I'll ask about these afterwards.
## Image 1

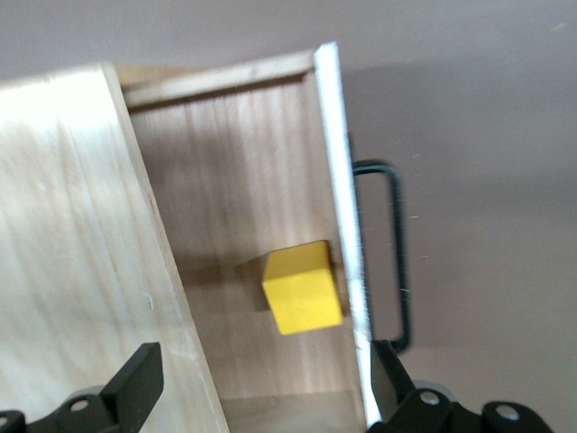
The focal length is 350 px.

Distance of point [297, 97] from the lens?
The depth is 24.9cm.
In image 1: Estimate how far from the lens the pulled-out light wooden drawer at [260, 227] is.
The camera is 28.5cm from the pulled-out light wooden drawer at [260, 227].
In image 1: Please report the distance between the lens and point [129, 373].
Approximately 12.2cm.
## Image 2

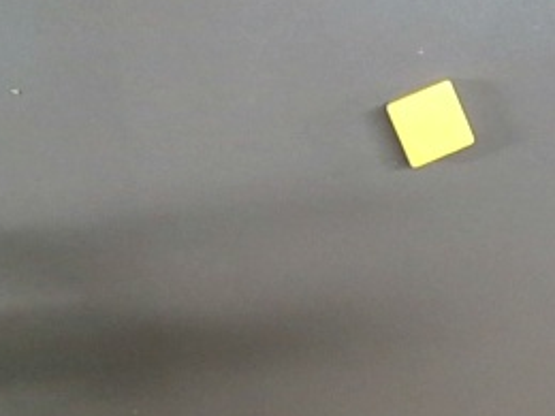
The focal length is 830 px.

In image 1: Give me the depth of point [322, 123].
19.3cm from the camera.
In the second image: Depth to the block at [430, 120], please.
Around 59.8cm.
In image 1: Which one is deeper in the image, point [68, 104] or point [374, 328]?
That would be point [374, 328].
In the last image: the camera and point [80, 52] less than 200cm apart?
Yes.
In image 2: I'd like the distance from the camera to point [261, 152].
Looks like 65.9cm.
